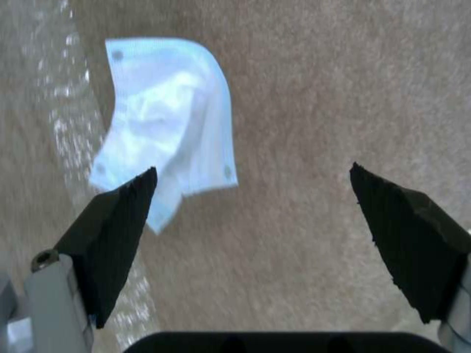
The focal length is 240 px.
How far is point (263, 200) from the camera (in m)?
0.301
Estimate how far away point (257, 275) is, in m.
0.307
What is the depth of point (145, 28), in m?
0.238
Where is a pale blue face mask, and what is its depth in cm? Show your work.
Pixel: (172, 126)
Edge pixels: (109, 129), (232, 144)
Size in the image = √((232 − 109)² + (144 − 129)²) = 124 px
Actual size ≈ 10.4 cm
Depth = focal length × actual size / size in the image = 240 × 10.4 / 124 = 20.1 cm
